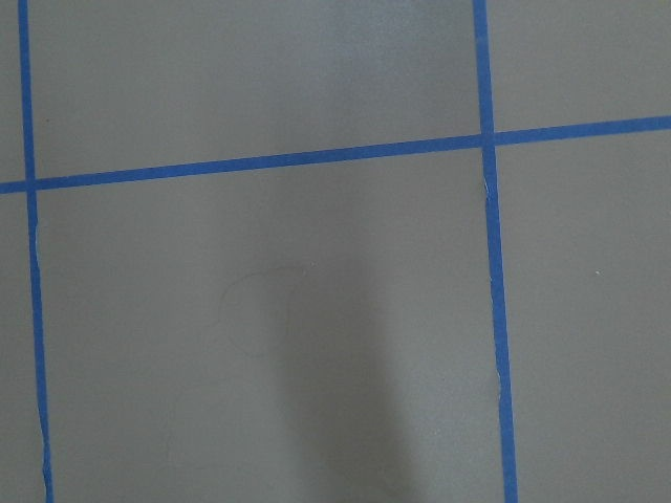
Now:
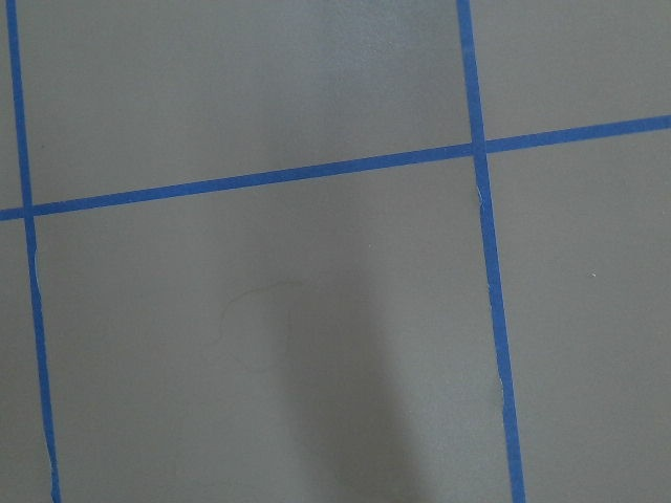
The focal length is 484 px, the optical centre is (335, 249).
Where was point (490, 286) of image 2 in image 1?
[492, 279]
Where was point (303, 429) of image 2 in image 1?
[298, 415]
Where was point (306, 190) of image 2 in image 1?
[312, 175]
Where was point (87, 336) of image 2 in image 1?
[85, 313]
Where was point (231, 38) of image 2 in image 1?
[242, 18]
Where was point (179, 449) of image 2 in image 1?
[173, 429]
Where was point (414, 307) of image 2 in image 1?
[415, 297]
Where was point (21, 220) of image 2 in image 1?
[23, 194]
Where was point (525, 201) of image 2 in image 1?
[532, 195]
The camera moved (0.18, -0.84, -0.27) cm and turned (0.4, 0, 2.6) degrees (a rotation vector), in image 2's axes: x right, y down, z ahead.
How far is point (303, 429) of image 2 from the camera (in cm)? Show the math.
Match in image 1: (298, 415)
Lens distortion: small
Without the rotation = (298, 415) rotated by (-0.4, 0, -2.6) degrees = (306, 420)
Parallax in y = 420 - 429 = -9 px, too small to triangulate
Depth ~ 40.9 cm
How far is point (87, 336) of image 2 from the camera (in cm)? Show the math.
Match in image 1: (85, 313)
Lens distortion: small
Without the rotation = (85, 313) rotated by (-0.4, 0, -2.6) degrees = (88, 328)
Parallax in y = 328 - 336 = -8 px, too small to triangulate
Depth ~ 43.5 cm
